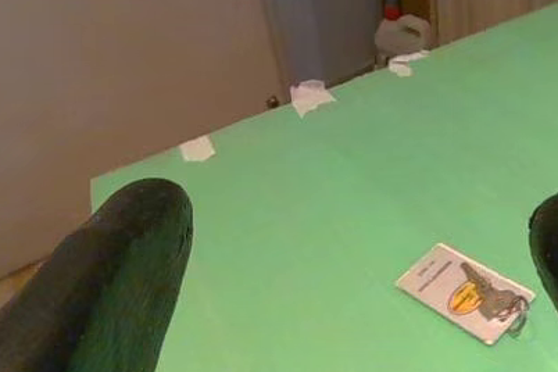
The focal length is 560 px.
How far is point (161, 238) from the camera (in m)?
0.087
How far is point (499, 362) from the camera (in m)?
0.330
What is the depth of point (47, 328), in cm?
6.0
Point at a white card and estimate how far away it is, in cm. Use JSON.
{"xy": [474, 296], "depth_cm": 36.8}
